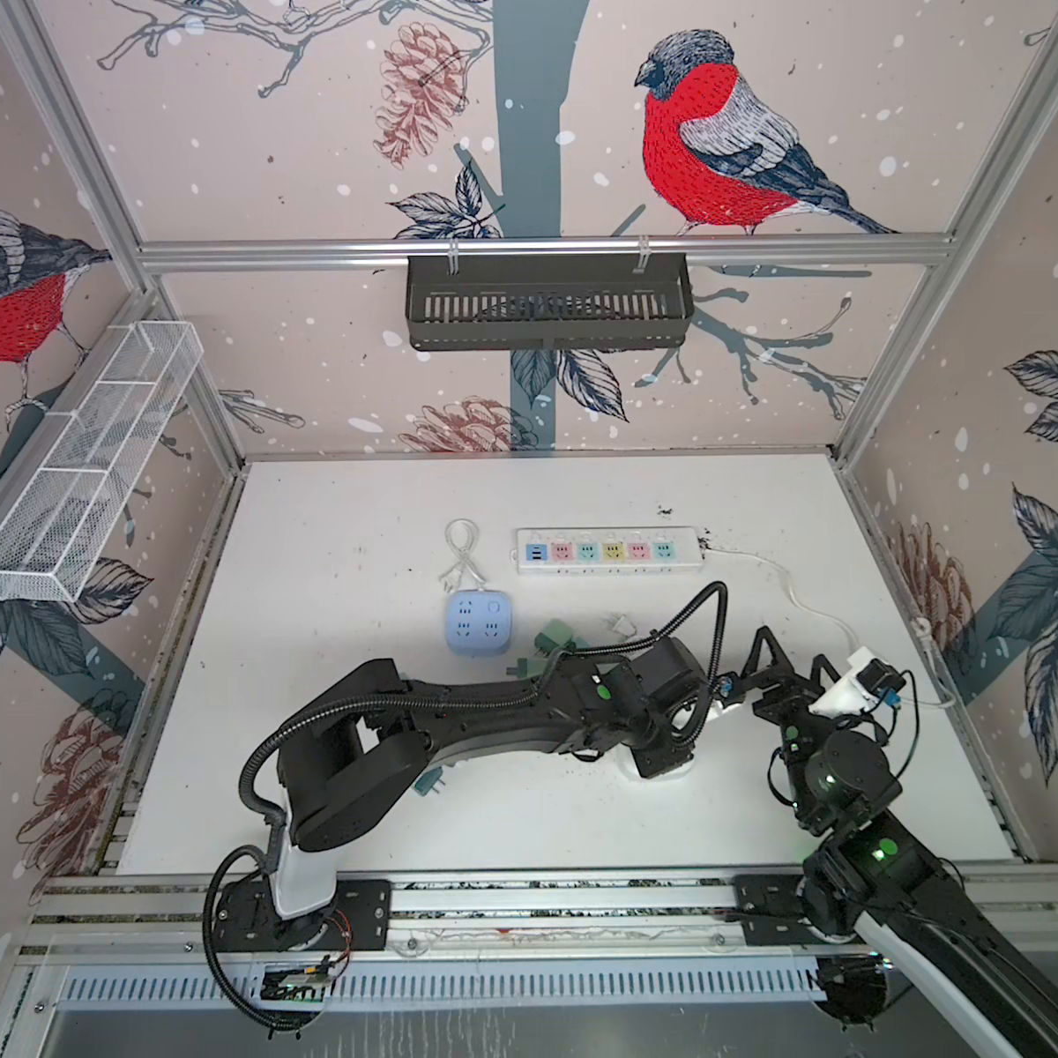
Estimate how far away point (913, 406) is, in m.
1.05
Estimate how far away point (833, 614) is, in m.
1.00
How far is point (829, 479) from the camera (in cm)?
120.8
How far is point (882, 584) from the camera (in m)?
1.04
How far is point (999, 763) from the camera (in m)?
0.89
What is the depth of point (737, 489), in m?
1.20
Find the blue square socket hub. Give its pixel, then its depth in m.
(478, 621), 0.975 m
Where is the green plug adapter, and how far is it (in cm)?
(557, 633), 97.9 cm
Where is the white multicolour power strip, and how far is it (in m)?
(539, 550), 1.063 m
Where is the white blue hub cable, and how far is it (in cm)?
(461, 533), 111.3 cm
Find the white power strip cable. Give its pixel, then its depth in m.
(808, 610), 1.010 m
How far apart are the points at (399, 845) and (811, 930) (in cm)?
49.4
